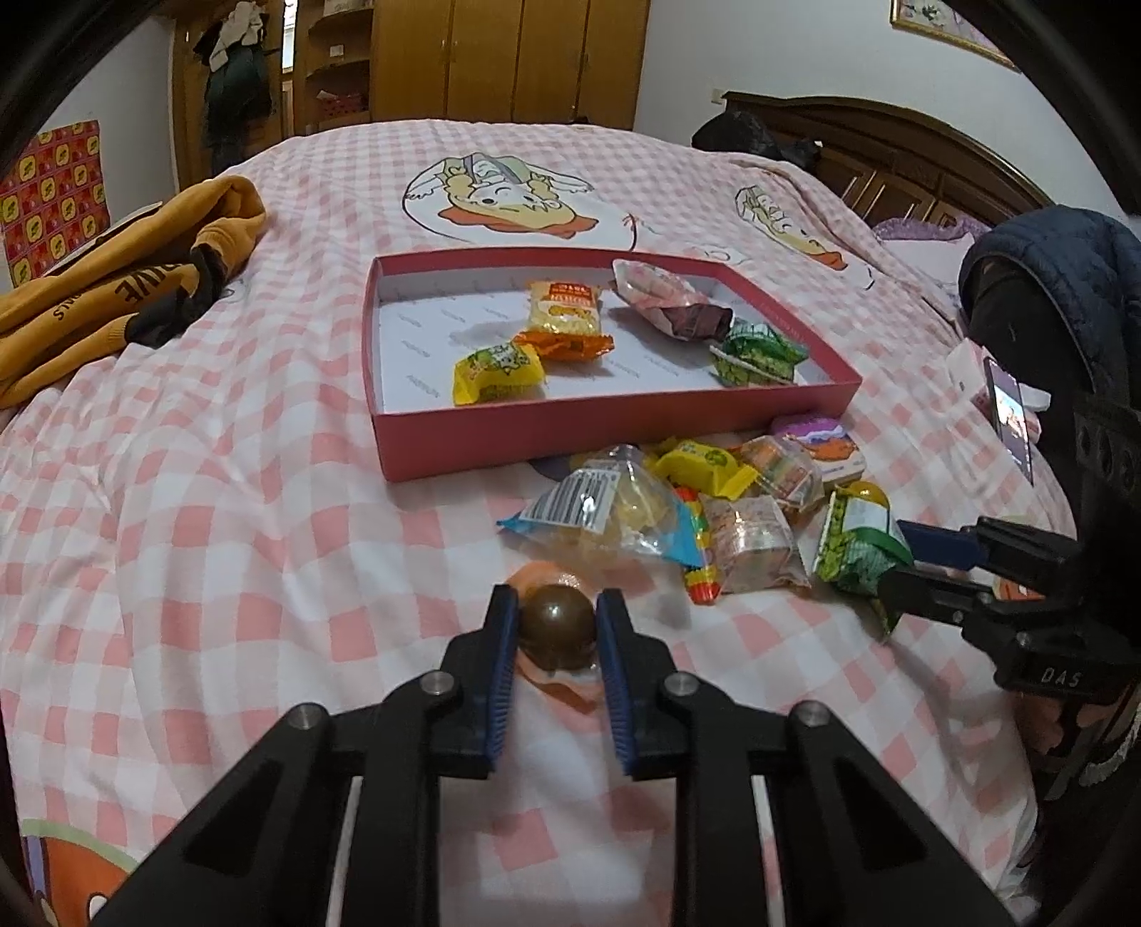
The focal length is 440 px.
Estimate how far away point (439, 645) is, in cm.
12.1
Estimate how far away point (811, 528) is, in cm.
17.8
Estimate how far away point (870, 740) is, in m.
0.108
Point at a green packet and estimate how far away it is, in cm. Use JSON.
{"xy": [755, 352], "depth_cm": 22.8}
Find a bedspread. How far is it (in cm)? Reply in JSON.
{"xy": [213, 541], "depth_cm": 12.0}
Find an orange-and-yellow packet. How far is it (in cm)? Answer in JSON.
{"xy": [566, 307], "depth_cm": 22.7}
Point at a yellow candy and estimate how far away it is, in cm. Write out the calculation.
Position in the image: (495, 371)
Edges: (452, 388), (539, 360)
Size in the image = sqrt((539 - 452)**2 + (388 - 360)**2) = 91 px
True size ~ 4.2 cm
Distance from the camera = focal length * true size / size in the image = 440 * 4.2 / 91 = 20.3 cm
